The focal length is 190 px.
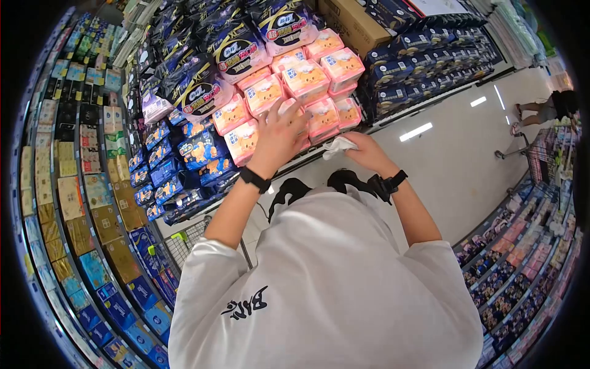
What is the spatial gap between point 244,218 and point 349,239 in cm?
21.7

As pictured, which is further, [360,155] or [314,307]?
[360,155]

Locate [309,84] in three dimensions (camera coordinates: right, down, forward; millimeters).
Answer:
(24, -255, 435)

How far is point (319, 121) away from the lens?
53.1 centimetres

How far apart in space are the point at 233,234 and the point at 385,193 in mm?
365

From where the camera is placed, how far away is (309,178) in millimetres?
1479

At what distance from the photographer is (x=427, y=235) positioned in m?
0.34

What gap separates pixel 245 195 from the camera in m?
0.37

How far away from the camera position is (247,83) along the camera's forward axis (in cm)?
45.7

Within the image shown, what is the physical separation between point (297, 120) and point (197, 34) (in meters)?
0.38

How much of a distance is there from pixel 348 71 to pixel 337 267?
1.490 ft

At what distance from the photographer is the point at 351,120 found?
0.61m

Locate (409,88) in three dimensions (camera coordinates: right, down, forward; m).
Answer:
(0.421, -0.366, 0.567)

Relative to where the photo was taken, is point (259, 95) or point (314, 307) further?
point (259, 95)

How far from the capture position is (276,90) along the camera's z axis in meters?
0.45

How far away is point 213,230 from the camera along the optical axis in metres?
0.36

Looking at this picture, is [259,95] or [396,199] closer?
[396,199]

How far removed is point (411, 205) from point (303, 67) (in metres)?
0.43

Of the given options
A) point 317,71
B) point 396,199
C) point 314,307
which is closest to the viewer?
point 314,307

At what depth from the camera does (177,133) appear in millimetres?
526

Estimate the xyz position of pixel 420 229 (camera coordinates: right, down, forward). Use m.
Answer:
(0.264, 0.101, 0.345)

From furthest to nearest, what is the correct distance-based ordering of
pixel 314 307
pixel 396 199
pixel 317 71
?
1. pixel 317 71
2. pixel 396 199
3. pixel 314 307

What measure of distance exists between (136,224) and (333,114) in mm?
2305
